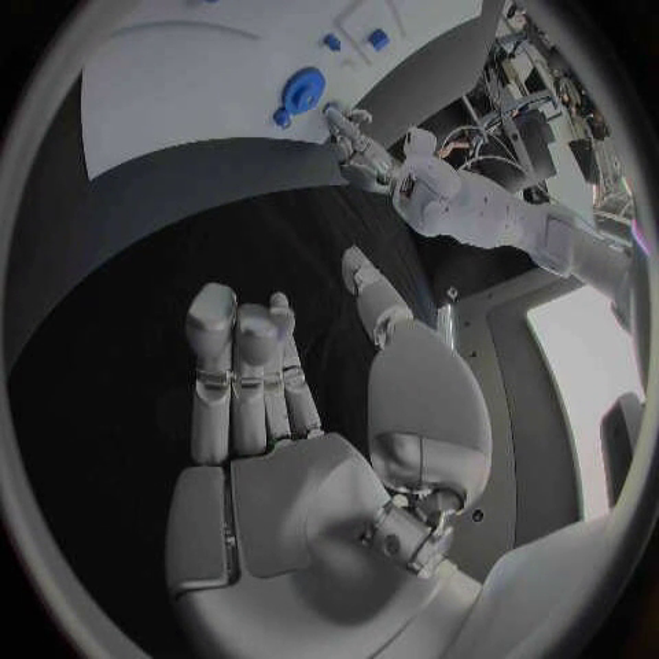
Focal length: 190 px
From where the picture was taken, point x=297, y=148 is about 0.299 m away.
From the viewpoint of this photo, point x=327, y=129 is 0.286 m away.
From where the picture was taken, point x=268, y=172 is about 0.313 m away.
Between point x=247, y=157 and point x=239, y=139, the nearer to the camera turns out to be point x=239, y=139.
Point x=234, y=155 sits 0.208 m from the camera.
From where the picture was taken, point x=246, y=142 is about 0.199 m away.
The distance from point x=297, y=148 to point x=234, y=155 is 0.146 m.
